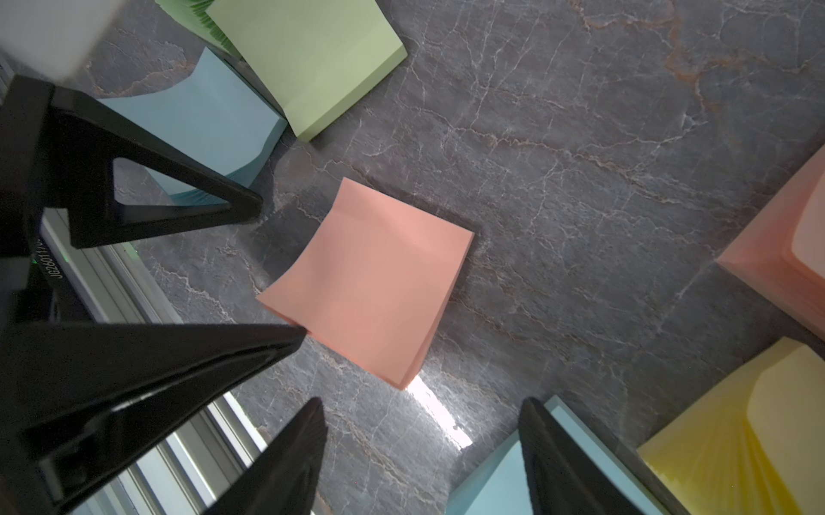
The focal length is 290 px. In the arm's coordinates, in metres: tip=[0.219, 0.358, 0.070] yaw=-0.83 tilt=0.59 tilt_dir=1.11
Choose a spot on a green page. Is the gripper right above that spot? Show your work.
Green page: pixel (322, 49)
Going straight down, the gripper lands at: (448, 361)
Offset right in the image: about -0.069 m
Offset up in the image: about 0.162 m
Image right, in the arm's axes = (cos(yaw), sin(yaw)) = (cos(-0.83), sin(-0.83)) = (0.675, -0.738)
Image up, in the arm's axes = (-sin(yaw), cos(yaw)) = (0.738, 0.675)
Move = offset right * image right + offset up * image up = -0.069 * (0.675, -0.738) + 0.162 * (0.738, 0.675) = (0.073, 0.160) m
New position = tip + move = (0.219, 0.358) + (0.073, 0.160) = (0.292, 0.518) m
Distance to move = sqrt(0.073^2 + 0.160^2) = 0.176 m
Lined up (within 0.02 m)? 0.176 >= 0.02, so no
